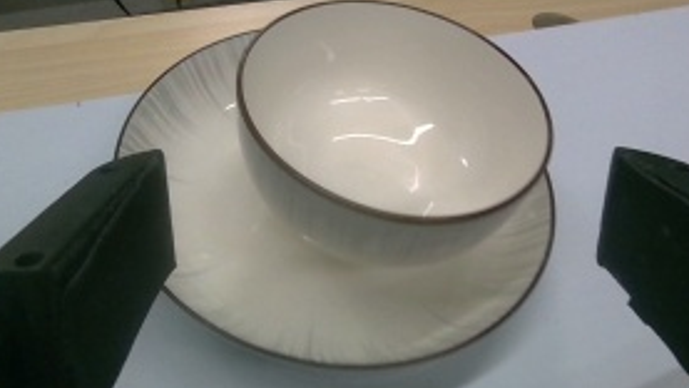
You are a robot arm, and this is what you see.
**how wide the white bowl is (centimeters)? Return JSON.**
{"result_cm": 10.8}

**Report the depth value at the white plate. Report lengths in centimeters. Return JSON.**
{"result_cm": 20.6}

